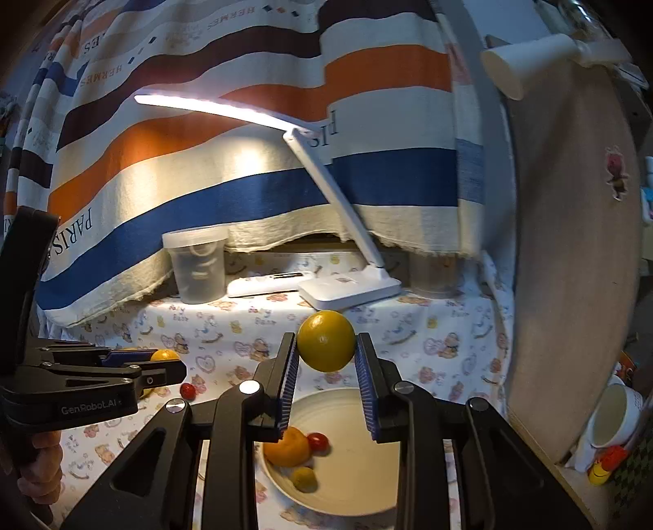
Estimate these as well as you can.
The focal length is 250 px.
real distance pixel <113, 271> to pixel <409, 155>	42 cm
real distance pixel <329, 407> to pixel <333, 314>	24 cm
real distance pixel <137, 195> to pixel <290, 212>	24 cm
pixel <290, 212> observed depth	37 cm
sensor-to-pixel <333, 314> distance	12 cm
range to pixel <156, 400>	29 cm
